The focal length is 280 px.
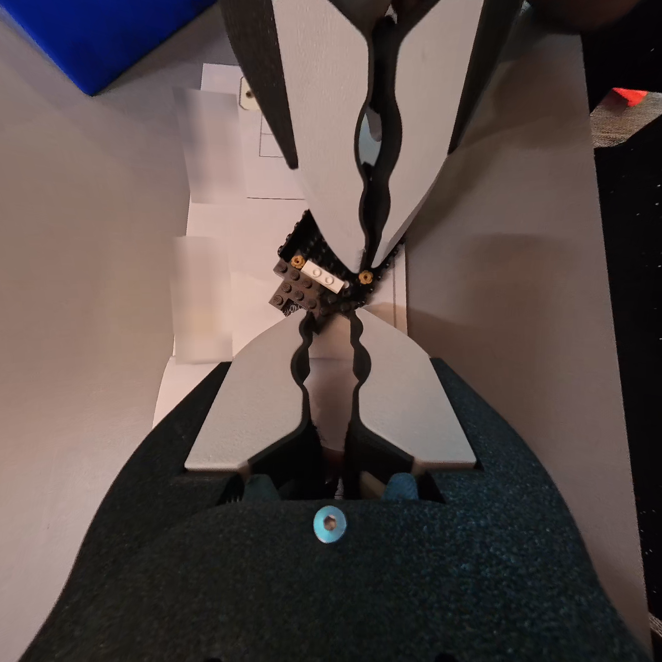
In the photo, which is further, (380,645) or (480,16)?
(480,16)

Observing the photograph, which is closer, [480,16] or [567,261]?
[480,16]

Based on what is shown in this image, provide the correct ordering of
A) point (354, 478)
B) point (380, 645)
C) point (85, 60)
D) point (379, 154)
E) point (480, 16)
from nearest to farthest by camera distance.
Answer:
point (380, 645)
point (480, 16)
point (379, 154)
point (354, 478)
point (85, 60)

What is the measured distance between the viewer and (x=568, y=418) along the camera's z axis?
0.15m

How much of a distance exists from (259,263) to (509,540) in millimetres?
154

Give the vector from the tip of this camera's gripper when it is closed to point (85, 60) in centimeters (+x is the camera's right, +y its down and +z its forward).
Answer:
(-14.4, -15.1, 1.9)

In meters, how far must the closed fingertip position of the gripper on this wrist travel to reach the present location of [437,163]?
0.08

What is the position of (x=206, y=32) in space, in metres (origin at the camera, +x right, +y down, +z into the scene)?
(-0.085, -0.203, 0.189)

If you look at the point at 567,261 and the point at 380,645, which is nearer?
the point at 380,645

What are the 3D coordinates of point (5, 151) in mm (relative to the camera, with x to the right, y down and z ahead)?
(-199, -110, 170)

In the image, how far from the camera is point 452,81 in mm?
94

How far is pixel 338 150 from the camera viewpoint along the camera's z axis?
0.10 metres

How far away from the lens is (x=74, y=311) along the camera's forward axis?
0.506ft

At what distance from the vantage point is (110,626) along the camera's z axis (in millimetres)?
39

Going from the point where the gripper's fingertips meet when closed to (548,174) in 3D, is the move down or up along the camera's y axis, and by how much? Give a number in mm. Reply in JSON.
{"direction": "up", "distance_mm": 91}

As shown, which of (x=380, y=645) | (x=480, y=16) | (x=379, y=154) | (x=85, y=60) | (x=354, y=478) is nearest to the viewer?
(x=380, y=645)

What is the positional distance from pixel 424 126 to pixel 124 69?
21.0 cm

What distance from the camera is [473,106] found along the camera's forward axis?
0.10m

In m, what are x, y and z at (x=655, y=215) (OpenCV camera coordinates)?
(0.200, -0.071, 0.171)

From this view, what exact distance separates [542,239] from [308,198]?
15.0 centimetres

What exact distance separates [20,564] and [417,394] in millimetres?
203

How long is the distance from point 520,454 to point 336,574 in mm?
49

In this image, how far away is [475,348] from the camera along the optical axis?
0.514 feet

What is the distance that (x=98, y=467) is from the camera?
0.14 meters

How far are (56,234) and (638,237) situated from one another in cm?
34.9

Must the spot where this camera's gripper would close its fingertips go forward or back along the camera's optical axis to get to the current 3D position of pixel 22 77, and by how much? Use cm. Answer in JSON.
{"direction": "forward", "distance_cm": 3.5}

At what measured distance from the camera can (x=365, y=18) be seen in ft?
0.31
